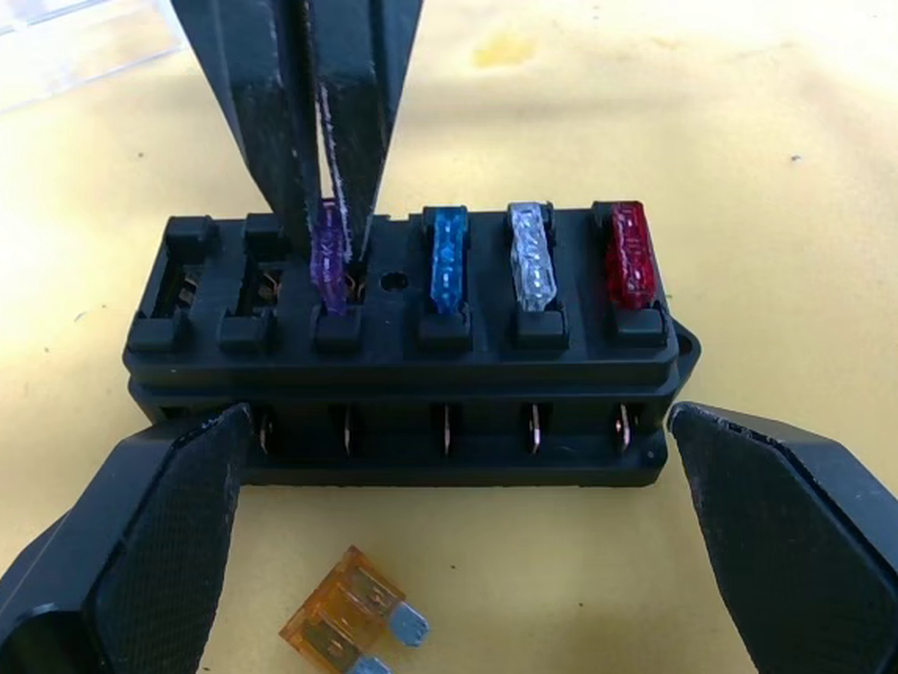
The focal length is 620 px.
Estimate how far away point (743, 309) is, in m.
0.132
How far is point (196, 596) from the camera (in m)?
0.077
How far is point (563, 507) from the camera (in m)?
0.112
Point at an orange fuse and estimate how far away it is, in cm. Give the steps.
Pixel: (351, 626)
Edge pixels: (327, 668), (396, 587)
Size in the image = sqrt((396 - 327)^2 + (668 - 587)^2) = 106 px
Actual size ≈ 1.7 cm
Depth = focal length * actual size / size in the image = 620 * 1.7 / 106 = 9.9 cm
